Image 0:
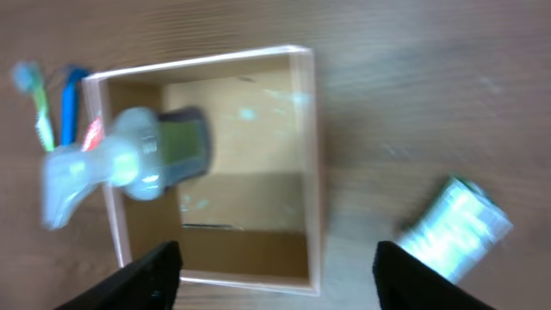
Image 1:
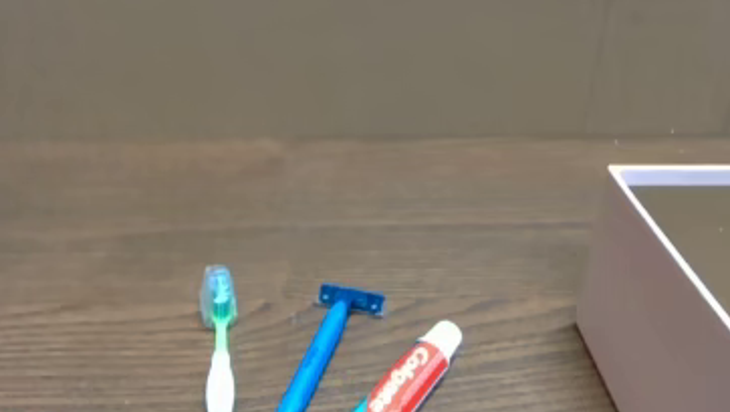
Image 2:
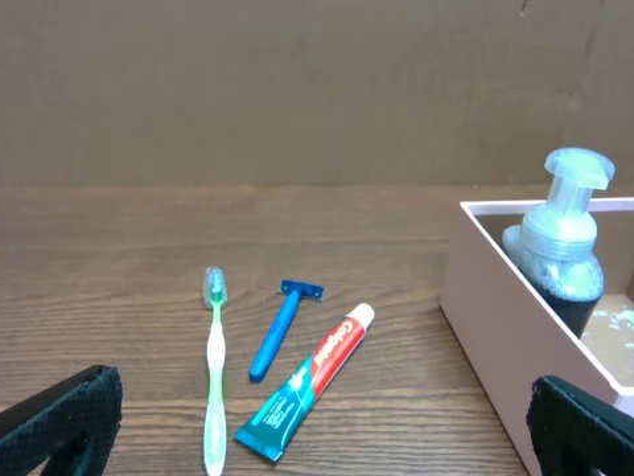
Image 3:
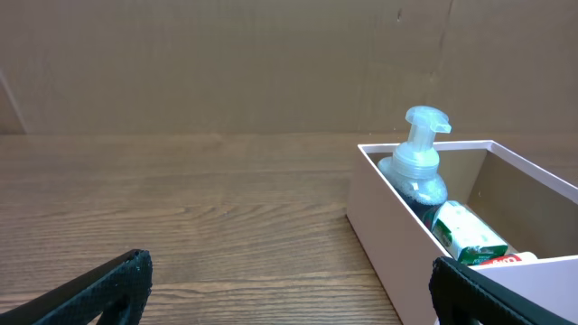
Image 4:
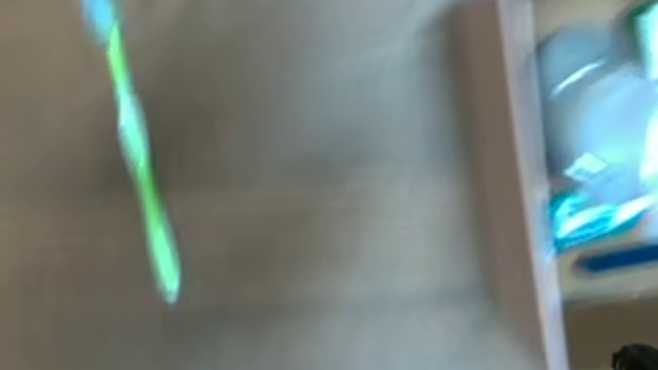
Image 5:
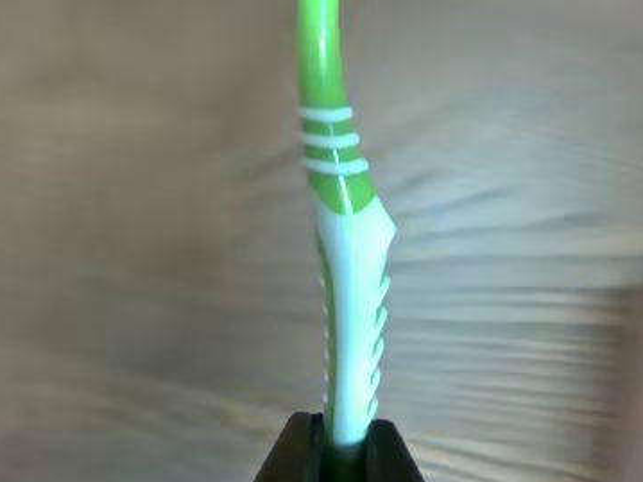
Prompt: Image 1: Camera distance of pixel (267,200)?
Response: approx. 51.3 centimetres

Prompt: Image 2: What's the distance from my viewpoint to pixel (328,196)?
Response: approx. 58.4 centimetres

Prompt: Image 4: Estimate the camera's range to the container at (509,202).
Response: approx. 33.3 centimetres

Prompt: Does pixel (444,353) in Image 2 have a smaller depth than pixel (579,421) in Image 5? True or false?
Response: false

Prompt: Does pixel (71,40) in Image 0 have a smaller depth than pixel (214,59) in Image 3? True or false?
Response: true

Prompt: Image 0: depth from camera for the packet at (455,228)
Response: approx. 25.7 centimetres

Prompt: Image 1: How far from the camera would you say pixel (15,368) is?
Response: approx. 35.0 centimetres

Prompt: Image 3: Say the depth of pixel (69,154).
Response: approx. 49.9 centimetres

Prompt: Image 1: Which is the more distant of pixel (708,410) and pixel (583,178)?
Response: pixel (583,178)

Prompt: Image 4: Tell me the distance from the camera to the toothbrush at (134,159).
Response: approx. 39.2 centimetres

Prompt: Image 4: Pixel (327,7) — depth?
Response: approx. 38.5 centimetres

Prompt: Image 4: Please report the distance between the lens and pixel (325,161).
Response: approx. 39.8 centimetres

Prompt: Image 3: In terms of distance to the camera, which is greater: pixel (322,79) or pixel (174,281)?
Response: pixel (322,79)

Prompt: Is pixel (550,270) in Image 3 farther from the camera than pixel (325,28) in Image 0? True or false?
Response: false

